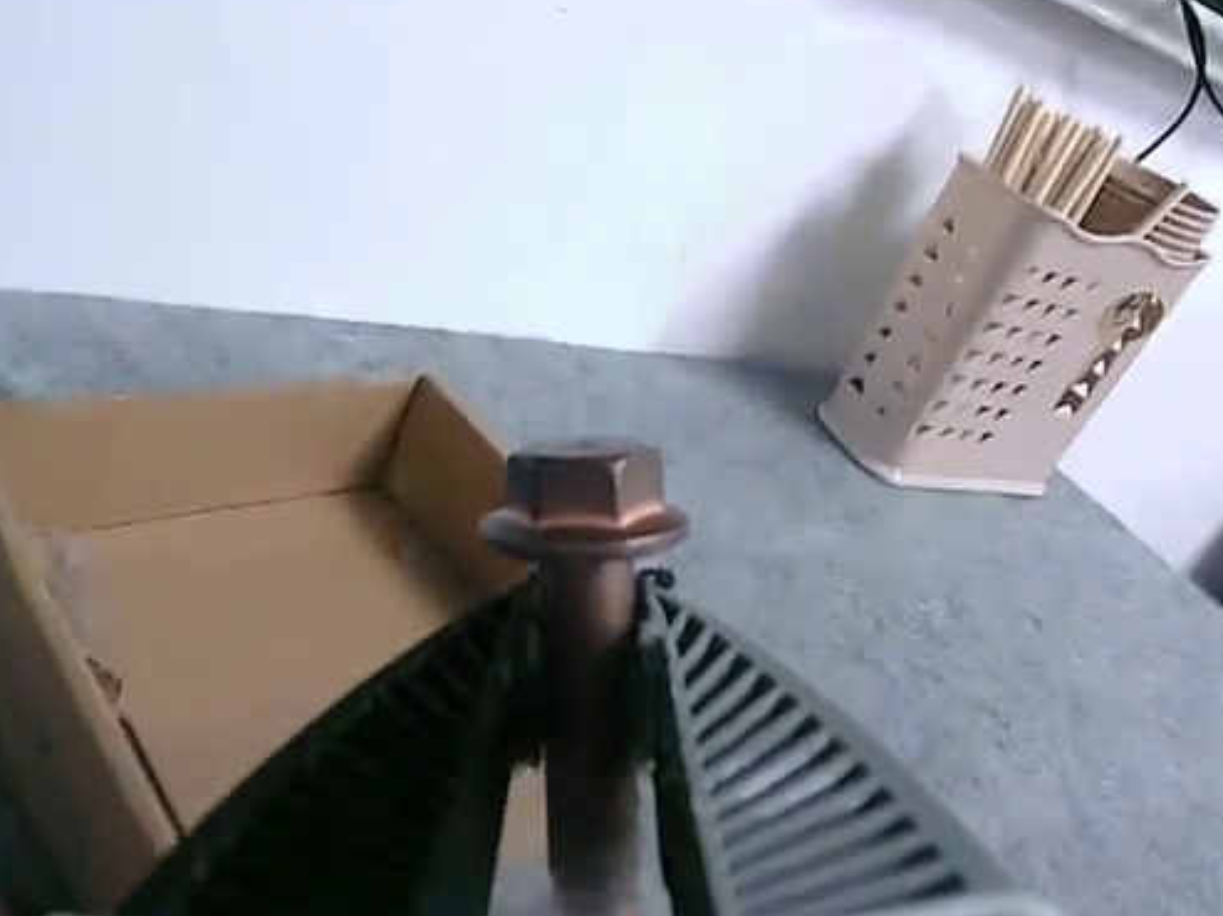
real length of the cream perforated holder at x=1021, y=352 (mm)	223
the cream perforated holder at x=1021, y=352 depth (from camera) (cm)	59
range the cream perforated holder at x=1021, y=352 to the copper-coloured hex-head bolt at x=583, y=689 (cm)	52
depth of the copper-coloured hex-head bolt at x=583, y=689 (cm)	12
